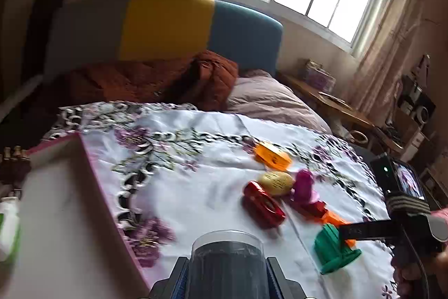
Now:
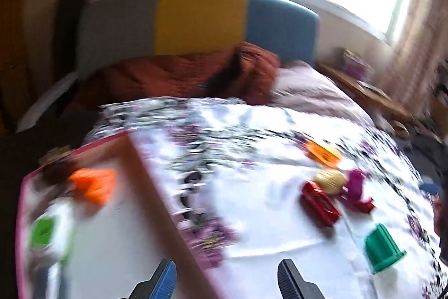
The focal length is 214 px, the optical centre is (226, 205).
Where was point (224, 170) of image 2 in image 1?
[165, 171]
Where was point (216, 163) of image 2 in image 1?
[158, 165]
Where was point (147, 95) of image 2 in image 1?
[104, 99]
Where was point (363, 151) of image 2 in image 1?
[315, 155]
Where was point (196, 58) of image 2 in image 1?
[157, 65]
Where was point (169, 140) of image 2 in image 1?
[118, 142]
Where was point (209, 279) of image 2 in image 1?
[142, 277]
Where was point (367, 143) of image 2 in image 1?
[321, 148]
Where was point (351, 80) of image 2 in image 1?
[313, 90]
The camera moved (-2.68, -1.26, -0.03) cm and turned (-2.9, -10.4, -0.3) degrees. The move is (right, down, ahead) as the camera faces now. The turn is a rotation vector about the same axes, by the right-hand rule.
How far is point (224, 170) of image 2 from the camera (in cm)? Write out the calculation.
Match in image 1: (165, 171)
Lens distortion: small
Without the rotation = (165, 171) rotated by (2.9, 10.4, 0.3) degrees = (205, 161)
Disparity in x = 205 - 224 = -19 px
Pixels from centre = 205 - 226 = -21 px
Depth = (focal length × move right - pixels from centre × move ahead) / disparity = (214 × (-2.68) - (-21) × (-0.03)) / (-19) = (-573.52 - 0.63) / (-19) = -574.15 / (-19) = 30.2 cm
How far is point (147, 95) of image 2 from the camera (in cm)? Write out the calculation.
Match in image 1: (104, 99)
Lens distortion: too large to triangulate
Depth by eye ≈ 51.8 cm
